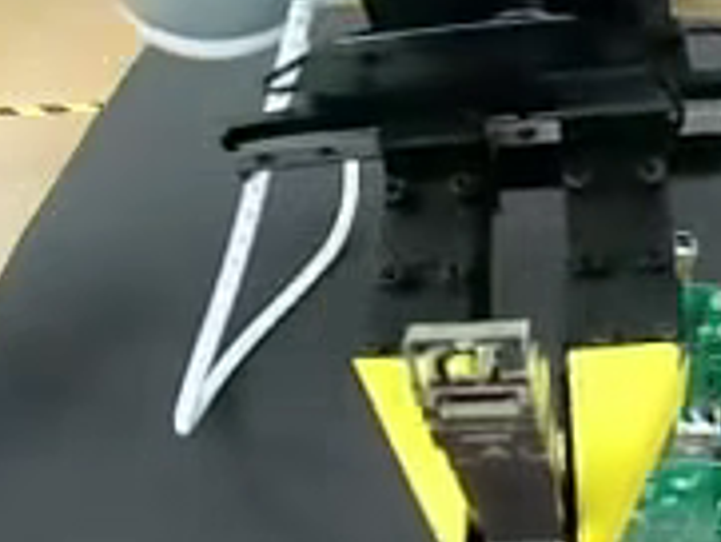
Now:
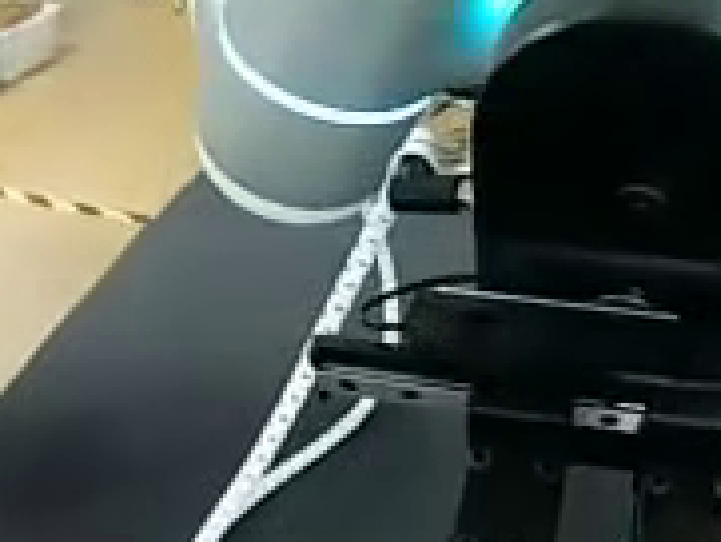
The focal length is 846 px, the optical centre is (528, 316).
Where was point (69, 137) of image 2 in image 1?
[23, 43]
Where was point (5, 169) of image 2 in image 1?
out of view
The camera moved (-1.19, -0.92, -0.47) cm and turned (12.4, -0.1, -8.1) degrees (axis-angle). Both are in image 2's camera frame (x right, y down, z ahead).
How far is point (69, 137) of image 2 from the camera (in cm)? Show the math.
Same point in image 1: (23, 43)
Lens distortion: too large to triangulate
Estimated depth ≈ 241.7 cm
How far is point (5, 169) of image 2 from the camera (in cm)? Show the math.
Same point in image 1: out of view, so can't triangulate
Estimated depth ≈ 221.8 cm
